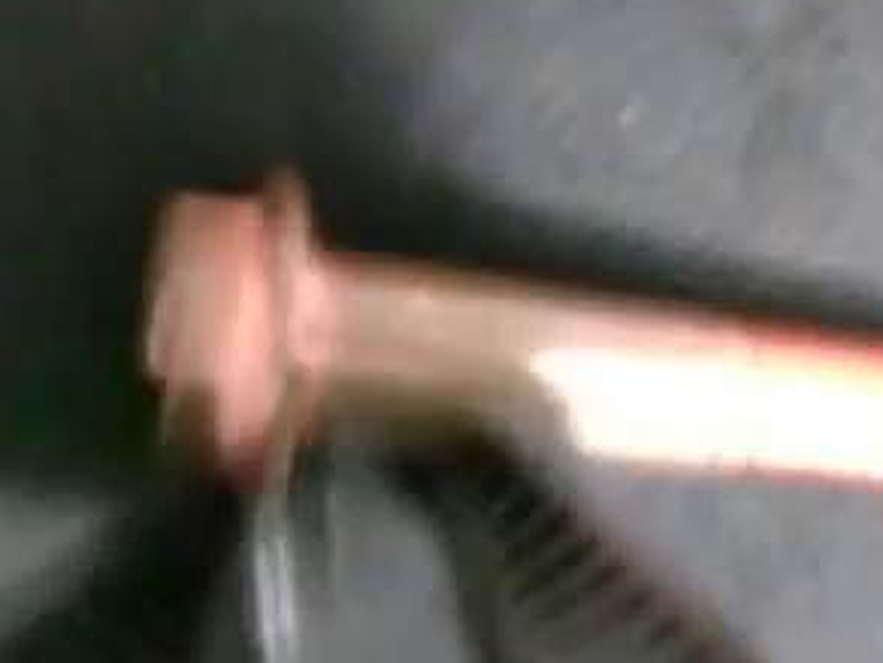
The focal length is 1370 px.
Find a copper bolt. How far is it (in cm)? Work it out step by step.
Position in the image: (282, 331)
Edge pixels: (149, 326), (854, 338)
Apparent size = sqrt((854 - 149)**2 + (338 - 326)**2) = 705 px
True size ~ 5.1 cm
Depth = focal length * true size / apparent size = 1370 * 5.1 / 705 = 9.9 cm
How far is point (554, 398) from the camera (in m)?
0.099
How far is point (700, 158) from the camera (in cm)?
9.3
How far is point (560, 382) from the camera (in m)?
0.099
